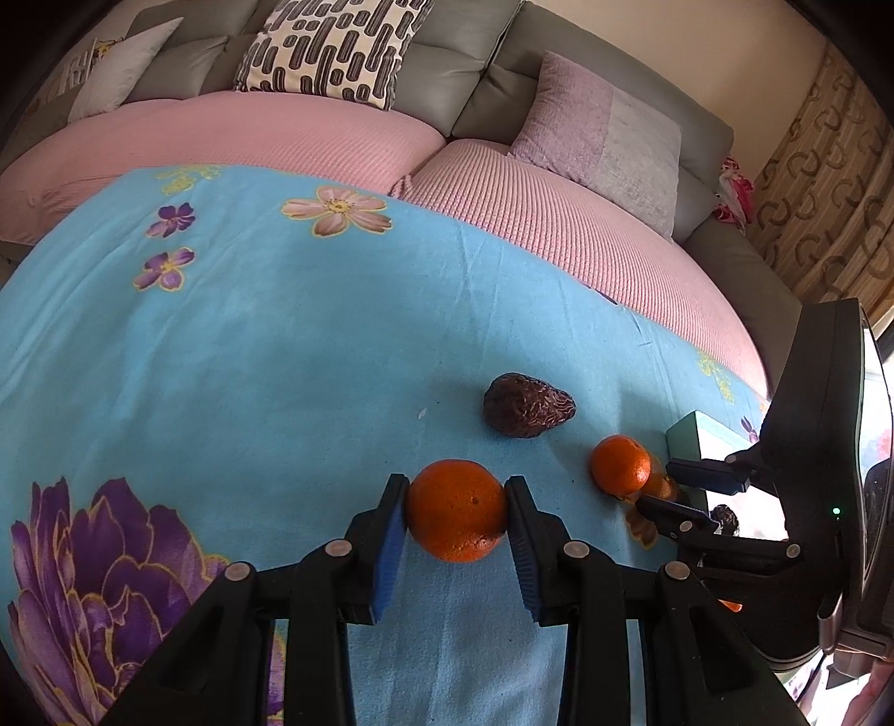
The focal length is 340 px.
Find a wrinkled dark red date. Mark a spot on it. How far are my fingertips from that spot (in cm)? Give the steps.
Where the fingertips would meet: pixel (452, 483), depth ≈ 13.1 cm
Wrinkled dark red date: pixel (523, 406), depth ≈ 15.9 cm
Forward = object depth − fingertip depth = 15.9 − 13.1 = 2.8 cm
Right of the fingertips ≈ 3.3 cm
Down from the fingertips ≈ -2.9 cm
Distance = √(forward² + right² + down²) = √(2.8² + 3.3² + (-2.9)²) = 5.2 cm
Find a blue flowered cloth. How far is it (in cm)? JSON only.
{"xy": [228, 351], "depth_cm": 14.1}
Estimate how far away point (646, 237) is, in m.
0.511
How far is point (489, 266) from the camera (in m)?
0.254
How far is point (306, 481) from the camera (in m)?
0.127
